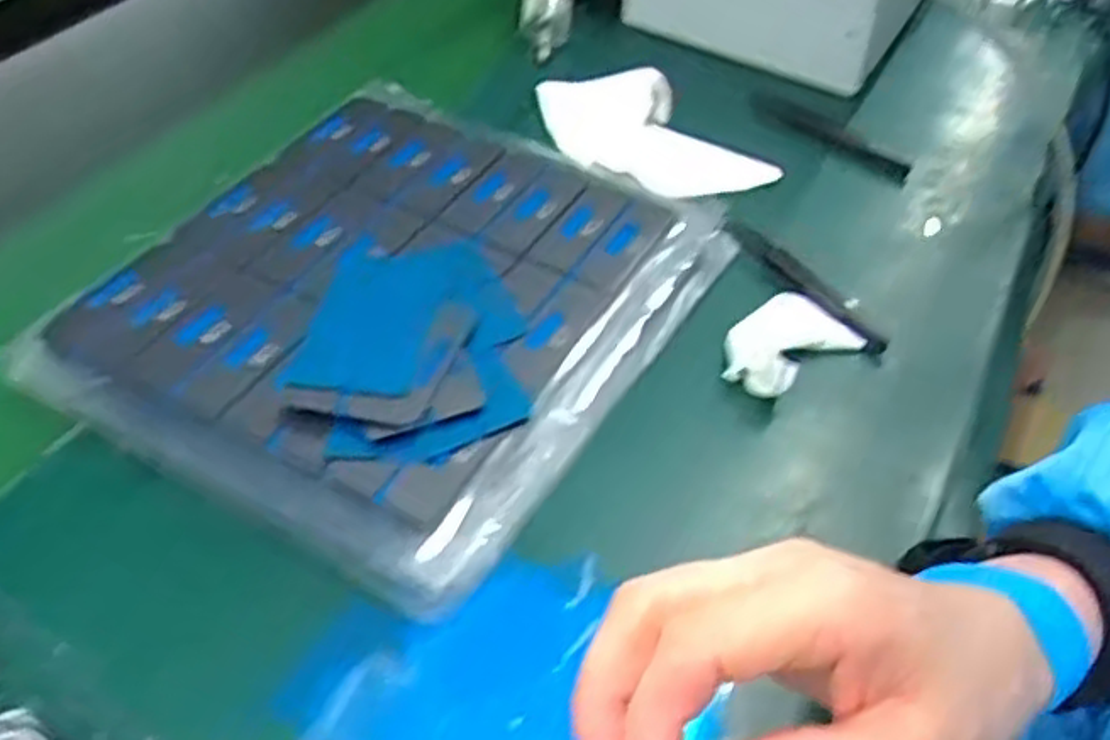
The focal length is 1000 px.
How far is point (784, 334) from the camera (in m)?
0.463
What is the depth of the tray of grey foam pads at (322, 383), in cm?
47.0
